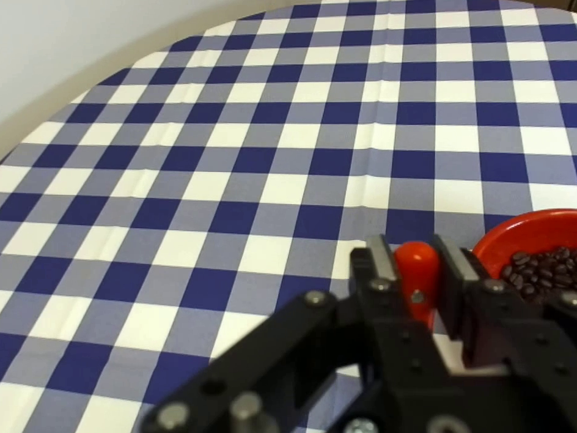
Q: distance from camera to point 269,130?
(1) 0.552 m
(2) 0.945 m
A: (1)
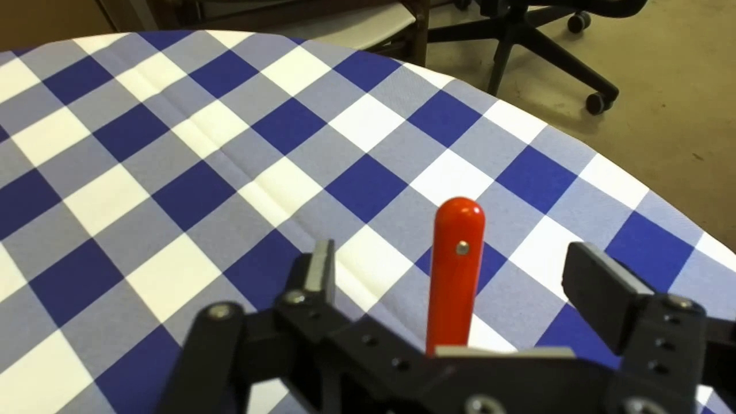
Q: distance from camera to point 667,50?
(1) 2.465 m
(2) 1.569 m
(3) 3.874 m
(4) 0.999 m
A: (2)
